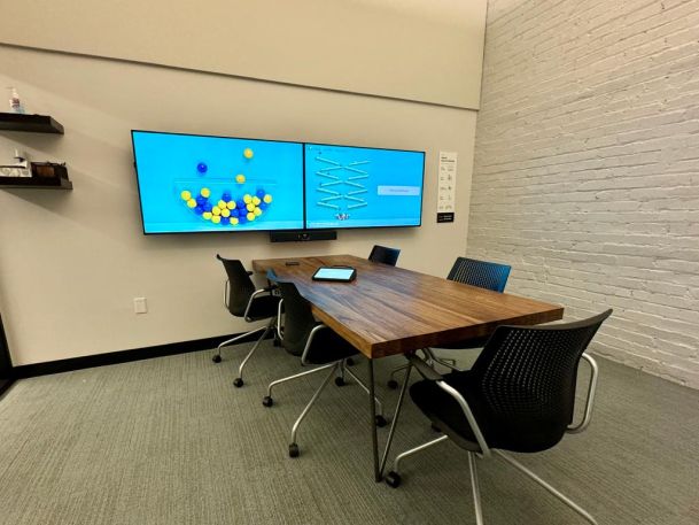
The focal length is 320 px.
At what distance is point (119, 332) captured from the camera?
2557mm

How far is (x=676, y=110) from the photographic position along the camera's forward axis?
2170mm

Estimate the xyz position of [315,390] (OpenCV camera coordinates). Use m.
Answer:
(-0.24, 0.88, 2.21)

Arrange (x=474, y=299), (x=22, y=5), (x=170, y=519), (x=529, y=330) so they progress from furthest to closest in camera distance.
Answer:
(x=22, y=5) > (x=474, y=299) > (x=170, y=519) > (x=529, y=330)

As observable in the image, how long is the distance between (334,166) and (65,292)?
91.7 inches

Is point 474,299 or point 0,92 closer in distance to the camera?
point 474,299

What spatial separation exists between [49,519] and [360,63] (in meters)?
3.54

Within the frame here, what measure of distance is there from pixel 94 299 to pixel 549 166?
401cm

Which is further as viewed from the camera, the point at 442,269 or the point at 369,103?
the point at 442,269

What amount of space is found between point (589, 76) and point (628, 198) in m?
1.05

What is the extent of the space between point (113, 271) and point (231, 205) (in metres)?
1.02

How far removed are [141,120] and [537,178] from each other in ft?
11.3

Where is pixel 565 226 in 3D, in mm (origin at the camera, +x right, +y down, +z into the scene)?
(1944, -320, 2889)

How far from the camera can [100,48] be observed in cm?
220

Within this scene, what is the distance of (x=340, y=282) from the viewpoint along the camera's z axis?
6.57 ft

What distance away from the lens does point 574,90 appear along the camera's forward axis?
107 inches

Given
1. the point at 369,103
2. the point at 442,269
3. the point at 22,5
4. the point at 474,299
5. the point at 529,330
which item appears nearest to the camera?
the point at 529,330

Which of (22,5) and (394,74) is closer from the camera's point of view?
(22,5)

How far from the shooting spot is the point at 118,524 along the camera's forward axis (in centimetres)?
126

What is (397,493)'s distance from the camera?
141 centimetres

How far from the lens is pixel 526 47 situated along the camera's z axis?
307cm

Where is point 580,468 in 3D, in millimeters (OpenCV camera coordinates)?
(1115, 993, 1550)

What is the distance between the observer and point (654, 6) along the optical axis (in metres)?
2.21
